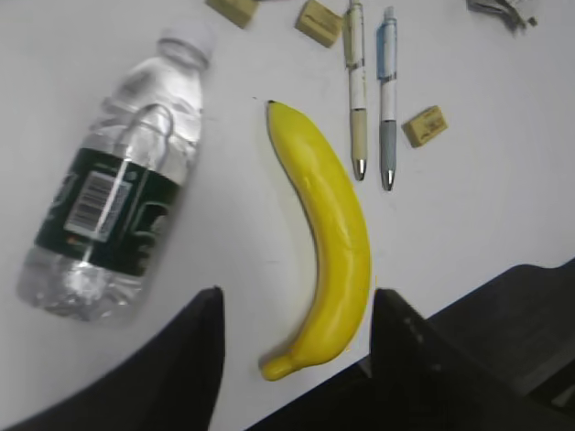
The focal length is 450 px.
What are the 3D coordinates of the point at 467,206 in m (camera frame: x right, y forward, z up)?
(0.150, 0.378, 0.008)

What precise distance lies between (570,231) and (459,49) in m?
0.20

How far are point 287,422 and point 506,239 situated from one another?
0.780 feet

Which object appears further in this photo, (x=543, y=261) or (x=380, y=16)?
(x=543, y=261)

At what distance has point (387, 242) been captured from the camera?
34.8 cm

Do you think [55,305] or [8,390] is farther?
[8,390]

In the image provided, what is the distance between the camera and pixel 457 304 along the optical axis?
37.1cm

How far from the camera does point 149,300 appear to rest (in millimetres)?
282

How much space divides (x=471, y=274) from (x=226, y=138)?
0.23 metres

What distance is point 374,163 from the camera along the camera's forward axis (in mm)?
345

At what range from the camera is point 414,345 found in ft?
0.29

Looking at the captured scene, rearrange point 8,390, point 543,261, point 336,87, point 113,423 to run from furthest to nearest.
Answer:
point 543,261 > point 336,87 > point 8,390 > point 113,423

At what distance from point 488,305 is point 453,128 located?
15.1 cm

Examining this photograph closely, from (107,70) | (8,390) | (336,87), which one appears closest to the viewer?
(8,390)

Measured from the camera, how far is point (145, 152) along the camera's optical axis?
0.759ft

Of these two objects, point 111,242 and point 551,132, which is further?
point 551,132

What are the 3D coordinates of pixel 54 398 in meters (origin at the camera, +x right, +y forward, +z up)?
(-0.132, 0.261, -0.103)

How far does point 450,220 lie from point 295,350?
0.17 metres

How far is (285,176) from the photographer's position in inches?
12.51

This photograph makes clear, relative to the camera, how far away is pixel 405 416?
94 millimetres

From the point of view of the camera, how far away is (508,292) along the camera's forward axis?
0.39m

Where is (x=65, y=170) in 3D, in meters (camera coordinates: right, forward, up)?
(-0.131, 0.266, 0.027)

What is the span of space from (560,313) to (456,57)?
0.809 feet
